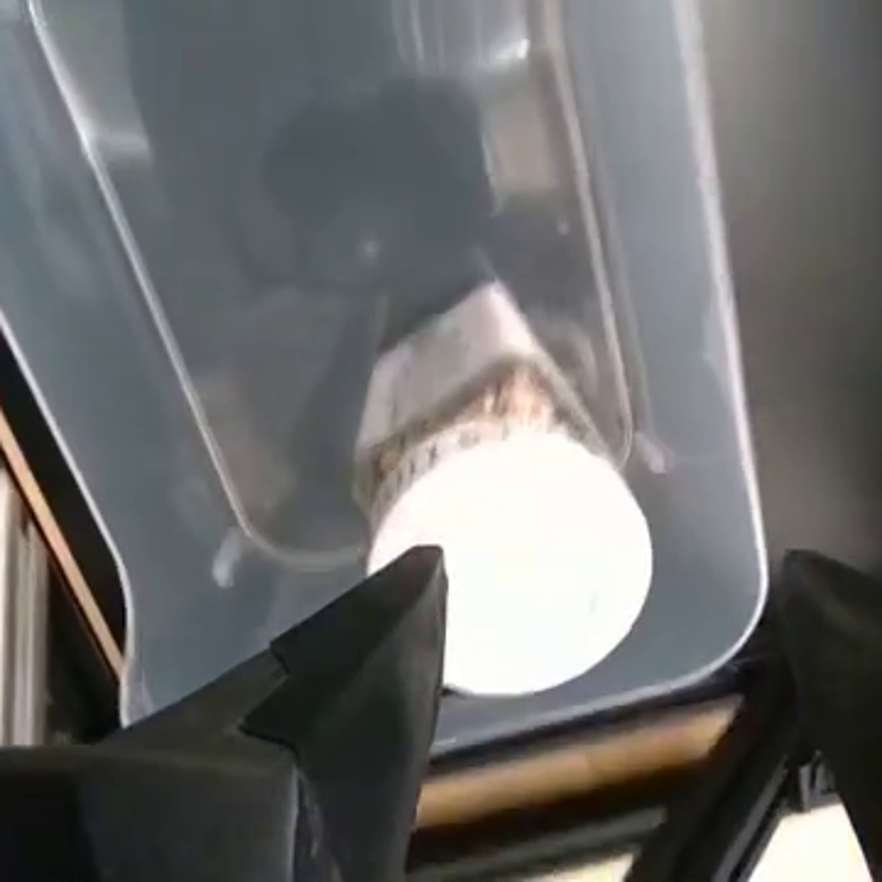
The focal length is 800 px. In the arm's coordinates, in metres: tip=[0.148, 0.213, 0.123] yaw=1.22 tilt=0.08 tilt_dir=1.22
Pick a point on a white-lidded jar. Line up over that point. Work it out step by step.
White-lidded jar: pixel (496, 530)
Spot straight below the gripper: (577, 472)
Error right in the picture ≈ -0.016 m
Error up in the picture ≈ -0.010 m
Picture right, in the arm's axes = (cos(yaw), sin(yaw)) = (cos(1.22), sin(1.22)) = (0.344, 0.939)
Picture up, in the arm's axes = (-sin(yaw), cos(yaw)) = (-0.939, 0.344)
Move = error right × picture right + error up × picture up = -0.016 × (0.344, 0.939) + (-0.010) × (-0.939, 0.344) = (0.004, -0.018) m
Goal = tip + move = (0.148, 0.213) + (0.004, -0.018) = (0.152, 0.195) m
Distance to move = √(0.004² + (-0.018)²) = 0.018 m
Already lined up (within 0.02 m)? 0.018 < 0.02, so yes
